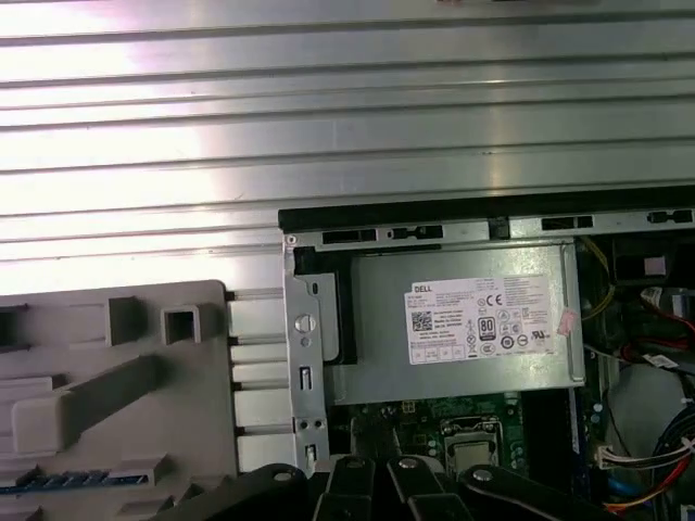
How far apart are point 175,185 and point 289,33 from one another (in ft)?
0.56

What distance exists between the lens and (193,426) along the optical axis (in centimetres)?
36.9

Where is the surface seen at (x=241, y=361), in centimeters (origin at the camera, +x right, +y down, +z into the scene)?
(-9.2, 8.4, 38.0)

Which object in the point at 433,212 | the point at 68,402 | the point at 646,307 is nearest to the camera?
the point at 433,212

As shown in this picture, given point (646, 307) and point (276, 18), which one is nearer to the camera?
point (646, 307)

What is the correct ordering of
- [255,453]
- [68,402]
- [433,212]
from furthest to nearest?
[255,453] > [68,402] > [433,212]

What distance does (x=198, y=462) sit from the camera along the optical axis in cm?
36.8

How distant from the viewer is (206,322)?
1.151 ft

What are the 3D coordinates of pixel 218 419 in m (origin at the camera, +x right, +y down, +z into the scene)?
(-0.110, 0.132, 0.370)

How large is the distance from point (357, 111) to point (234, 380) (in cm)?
26.4

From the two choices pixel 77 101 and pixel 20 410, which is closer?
pixel 20 410

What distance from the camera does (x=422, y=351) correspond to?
0.23 m

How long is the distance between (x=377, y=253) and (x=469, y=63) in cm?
26.3

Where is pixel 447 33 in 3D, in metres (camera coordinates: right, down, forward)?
(0.093, -0.213, 0.390)

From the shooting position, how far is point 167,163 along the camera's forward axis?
15.05 inches

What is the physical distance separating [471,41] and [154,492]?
48.8cm

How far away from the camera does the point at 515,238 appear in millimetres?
220

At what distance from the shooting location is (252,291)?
380mm

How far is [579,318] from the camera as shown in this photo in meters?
0.23

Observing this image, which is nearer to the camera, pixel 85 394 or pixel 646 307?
pixel 85 394

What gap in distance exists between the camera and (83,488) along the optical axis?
341 mm

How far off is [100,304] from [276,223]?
6.55 inches

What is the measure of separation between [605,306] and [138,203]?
39.4 cm
